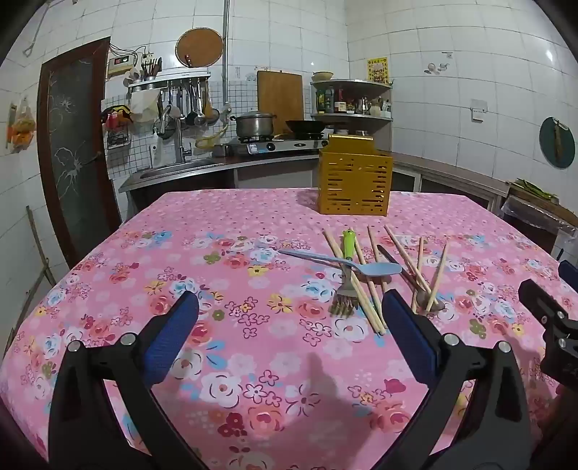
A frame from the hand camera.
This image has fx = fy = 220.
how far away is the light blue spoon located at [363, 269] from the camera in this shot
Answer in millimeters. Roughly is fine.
Approx. 268 mm.
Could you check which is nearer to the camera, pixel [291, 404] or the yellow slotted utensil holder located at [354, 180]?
Pixel [291, 404].
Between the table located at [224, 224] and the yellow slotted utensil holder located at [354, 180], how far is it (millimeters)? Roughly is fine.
Approx. 273 mm.
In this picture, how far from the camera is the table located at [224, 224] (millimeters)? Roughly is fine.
Approx. 416 mm.
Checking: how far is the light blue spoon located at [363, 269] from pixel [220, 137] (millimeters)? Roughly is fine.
Approx. 1582 mm.
